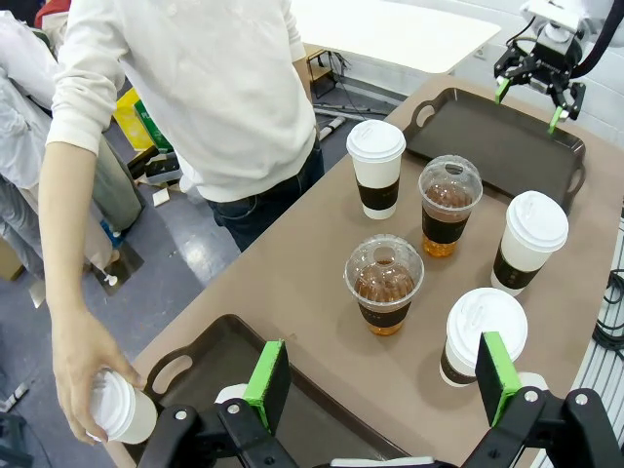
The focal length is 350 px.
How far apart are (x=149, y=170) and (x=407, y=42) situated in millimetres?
1855

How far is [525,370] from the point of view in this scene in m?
0.426

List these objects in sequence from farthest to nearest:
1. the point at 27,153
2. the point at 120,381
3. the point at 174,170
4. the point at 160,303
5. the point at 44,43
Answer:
the point at 174,170 > the point at 160,303 > the point at 27,153 > the point at 44,43 > the point at 120,381

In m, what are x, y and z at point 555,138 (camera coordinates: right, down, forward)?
(0.569, -0.235, 0.667)

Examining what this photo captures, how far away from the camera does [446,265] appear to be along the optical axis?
55.3cm

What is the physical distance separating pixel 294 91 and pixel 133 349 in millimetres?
1489

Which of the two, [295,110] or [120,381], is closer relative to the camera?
[120,381]

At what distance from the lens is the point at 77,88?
15.13 inches

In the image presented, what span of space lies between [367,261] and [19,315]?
8.510 ft

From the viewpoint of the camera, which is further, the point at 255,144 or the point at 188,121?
the point at 255,144

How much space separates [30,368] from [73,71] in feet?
6.841

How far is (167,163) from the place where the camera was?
7.335 ft

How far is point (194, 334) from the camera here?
1.836 ft

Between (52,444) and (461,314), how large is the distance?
2043 mm

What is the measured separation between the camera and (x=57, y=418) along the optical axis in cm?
135.0

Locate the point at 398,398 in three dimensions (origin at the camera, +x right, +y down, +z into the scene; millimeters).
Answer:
(120, 221, 448)

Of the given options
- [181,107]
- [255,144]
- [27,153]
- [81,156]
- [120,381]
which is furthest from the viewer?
[27,153]

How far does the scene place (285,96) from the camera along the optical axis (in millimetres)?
652

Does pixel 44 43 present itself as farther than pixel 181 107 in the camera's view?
Yes

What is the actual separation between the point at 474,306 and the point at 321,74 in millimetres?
2439

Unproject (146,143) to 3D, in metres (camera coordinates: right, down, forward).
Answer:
(-1.274, -0.736, 2.459)

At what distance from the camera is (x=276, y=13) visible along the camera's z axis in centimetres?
54.7

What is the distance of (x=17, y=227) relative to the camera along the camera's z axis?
160.6 centimetres
